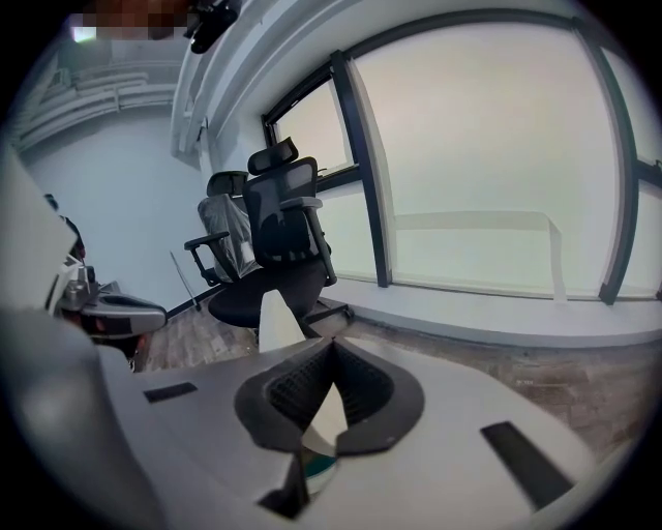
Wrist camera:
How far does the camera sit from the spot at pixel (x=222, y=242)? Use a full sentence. Along the camera's viewing axis, the spot at pixel (x=222, y=242) is 91.7 cm out.
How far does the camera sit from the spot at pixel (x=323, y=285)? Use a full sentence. Along the camera's viewing axis, the spot at pixel (x=323, y=285) is 62.5 cm out.
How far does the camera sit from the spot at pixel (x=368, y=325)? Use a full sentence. Along the camera's viewing axis, the spot at pixel (x=368, y=325) is 90.9 cm out.
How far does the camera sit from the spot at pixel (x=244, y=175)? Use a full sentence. Along the camera's viewing axis, the spot at pixel (x=244, y=175) is 97.1 cm out.
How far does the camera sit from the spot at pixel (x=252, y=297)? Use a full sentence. Along the camera's viewing axis, the spot at pixel (x=252, y=297) is 59.0 cm out.
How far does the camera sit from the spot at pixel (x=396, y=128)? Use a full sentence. Along the camera's viewing axis, the spot at pixel (x=396, y=128) is 72.3 cm out.
